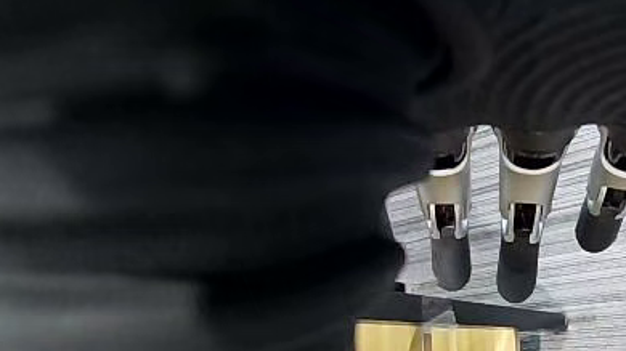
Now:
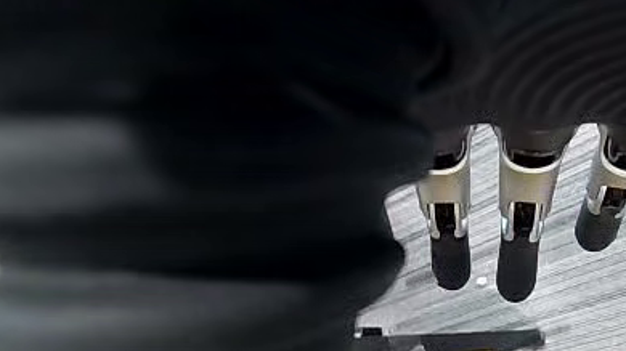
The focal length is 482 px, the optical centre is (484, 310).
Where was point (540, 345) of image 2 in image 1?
[562, 330]
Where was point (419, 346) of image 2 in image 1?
[449, 311]
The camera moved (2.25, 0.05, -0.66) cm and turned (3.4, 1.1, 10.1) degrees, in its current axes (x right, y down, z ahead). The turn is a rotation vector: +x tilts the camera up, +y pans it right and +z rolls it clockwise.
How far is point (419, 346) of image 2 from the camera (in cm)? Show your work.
Match in image 1: (449, 311)
Lens distortion: small
With the camera's turn undone = (449, 311) rotated by (-3.4, -1.1, -10.1) degrees = (443, 346)
Shift in x = 443 − 419 = 24 px
Pixels from centre = 443 − 484 = -41 px
Depth = (focal length × move right − pixels from centre × move ahead) ÷ shift = (482 × 2.25 − (-41) × (-0.66)) ÷ 24 = (1084.5 − 27.06) ÷ 24 = 1057.44 ÷ 24 = 44.1 cm
